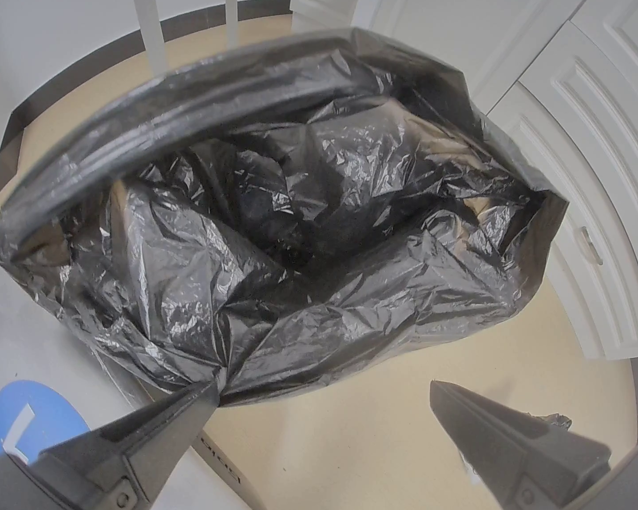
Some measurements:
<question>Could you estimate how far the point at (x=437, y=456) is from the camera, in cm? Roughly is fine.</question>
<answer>Estimated at 29cm.</answer>
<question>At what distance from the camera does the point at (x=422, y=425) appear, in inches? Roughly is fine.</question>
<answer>I'd say 12in.</answer>
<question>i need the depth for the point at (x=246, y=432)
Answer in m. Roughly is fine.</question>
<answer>Looks like 0.27m.</answer>
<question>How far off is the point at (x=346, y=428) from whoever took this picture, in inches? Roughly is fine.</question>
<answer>Depth: 12in.</answer>
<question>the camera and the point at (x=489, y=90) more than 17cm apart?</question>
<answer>Yes.</answer>
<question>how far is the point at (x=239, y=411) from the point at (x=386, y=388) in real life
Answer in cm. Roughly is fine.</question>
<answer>About 23cm.</answer>
